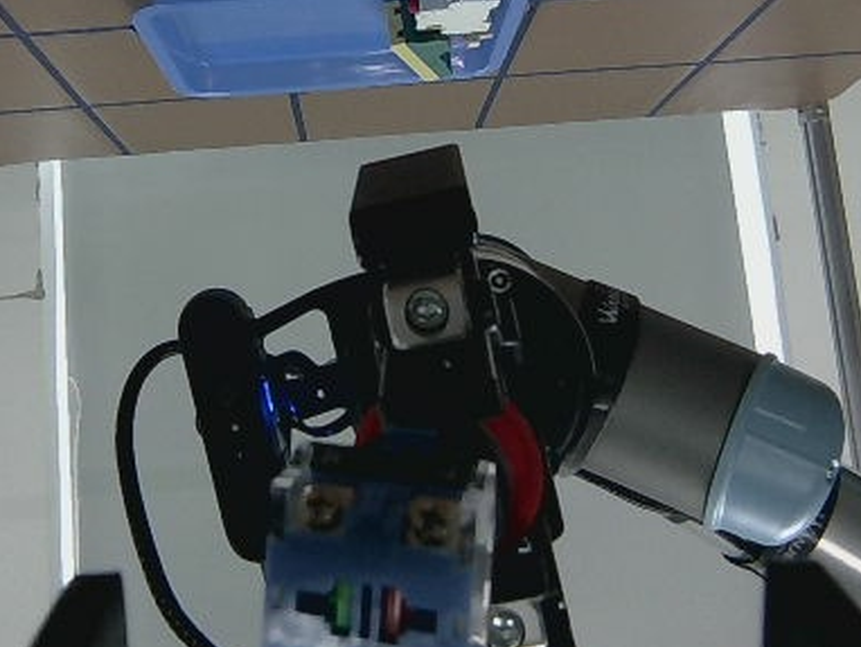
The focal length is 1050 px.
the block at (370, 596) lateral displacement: left by 0.4 in
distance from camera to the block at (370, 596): 5.5 in
